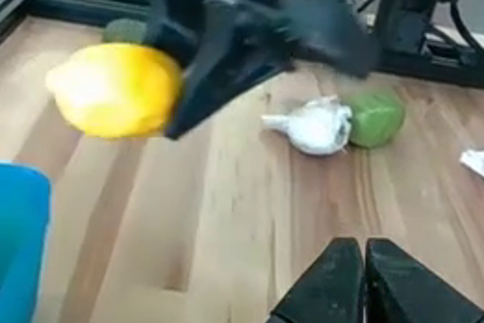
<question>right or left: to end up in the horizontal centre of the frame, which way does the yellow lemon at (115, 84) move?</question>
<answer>right</answer>
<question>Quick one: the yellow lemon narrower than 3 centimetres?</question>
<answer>no</answer>
